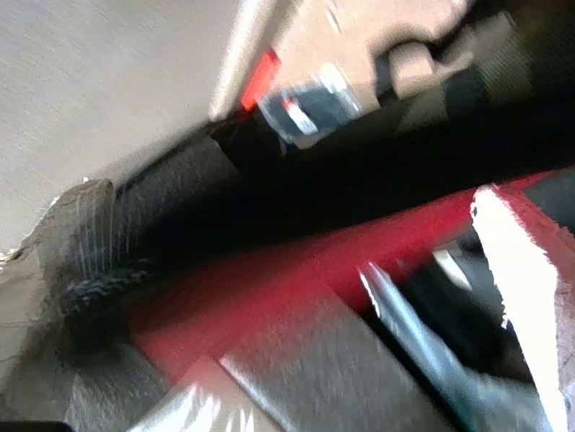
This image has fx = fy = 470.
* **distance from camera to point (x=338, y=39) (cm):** 48.8
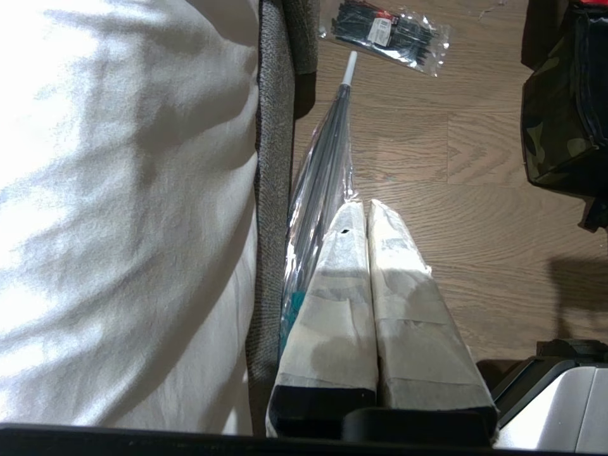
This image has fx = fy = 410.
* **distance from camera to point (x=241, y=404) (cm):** 30.8
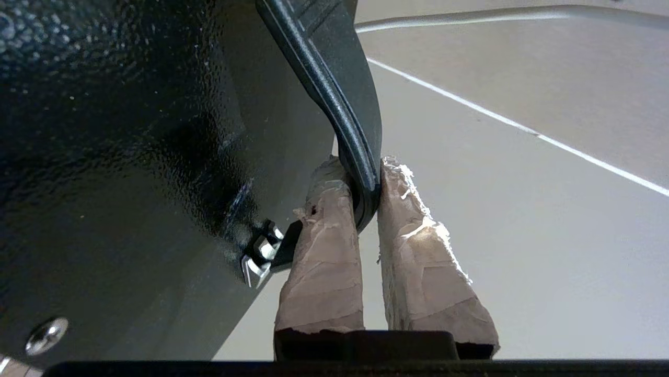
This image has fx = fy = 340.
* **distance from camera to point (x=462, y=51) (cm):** 38.4
